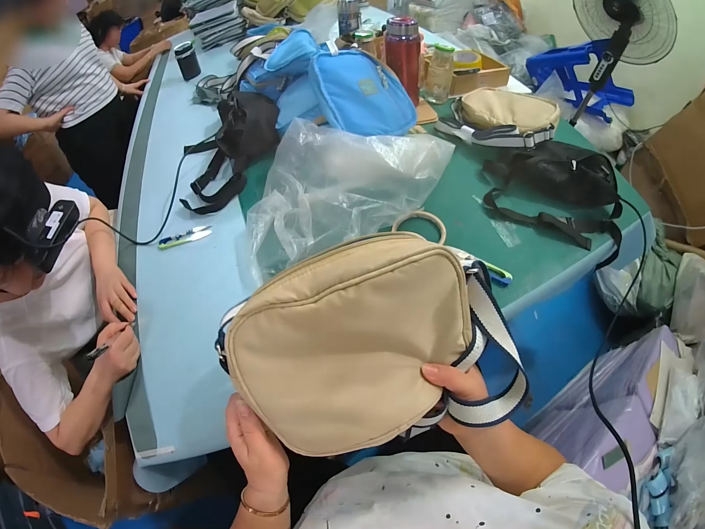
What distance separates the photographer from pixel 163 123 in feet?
2.597

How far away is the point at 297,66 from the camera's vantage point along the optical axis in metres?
0.613

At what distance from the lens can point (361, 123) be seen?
1.845ft

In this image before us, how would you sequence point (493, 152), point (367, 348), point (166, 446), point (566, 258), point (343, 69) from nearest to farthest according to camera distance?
point (367, 348)
point (166, 446)
point (566, 258)
point (343, 69)
point (493, 152)

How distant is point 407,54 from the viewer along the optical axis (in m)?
0.592

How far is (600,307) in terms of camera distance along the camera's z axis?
118.9 cm

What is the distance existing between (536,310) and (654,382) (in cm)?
63.0

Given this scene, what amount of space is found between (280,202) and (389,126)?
0.254m

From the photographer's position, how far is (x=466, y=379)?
0.296 m

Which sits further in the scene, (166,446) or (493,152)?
(493,152)

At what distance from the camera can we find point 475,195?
1.828ft

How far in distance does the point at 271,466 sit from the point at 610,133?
1858 millimetres

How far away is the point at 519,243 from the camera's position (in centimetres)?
50.2

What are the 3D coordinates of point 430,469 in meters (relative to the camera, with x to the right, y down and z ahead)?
(0.115, 0.308, 0.394)

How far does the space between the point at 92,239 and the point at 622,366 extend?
60.25 inches

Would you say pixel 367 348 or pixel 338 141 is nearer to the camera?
pixel 367 348

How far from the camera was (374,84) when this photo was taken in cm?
55.3

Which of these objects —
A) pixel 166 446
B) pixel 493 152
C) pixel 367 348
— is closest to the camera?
pixel 367 348

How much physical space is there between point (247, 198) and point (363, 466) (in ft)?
1.726

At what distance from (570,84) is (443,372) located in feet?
5.705

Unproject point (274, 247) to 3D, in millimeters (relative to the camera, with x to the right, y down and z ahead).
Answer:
(-132, -30, 526)

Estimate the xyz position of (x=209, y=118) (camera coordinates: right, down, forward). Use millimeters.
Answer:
(-405, -412, 757)

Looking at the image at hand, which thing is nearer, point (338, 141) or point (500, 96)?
point (338, 141)
